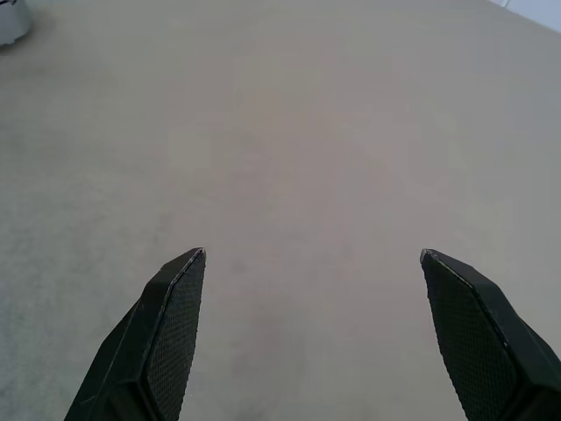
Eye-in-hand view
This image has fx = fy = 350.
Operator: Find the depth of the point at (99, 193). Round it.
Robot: The camera is 20 centimetres from the point at (99, 193).
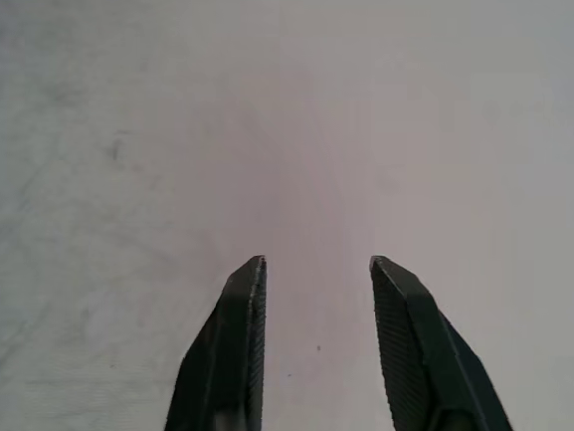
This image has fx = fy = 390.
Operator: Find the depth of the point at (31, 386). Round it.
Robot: The camera is 12 centimetres from the point at (31, 386).
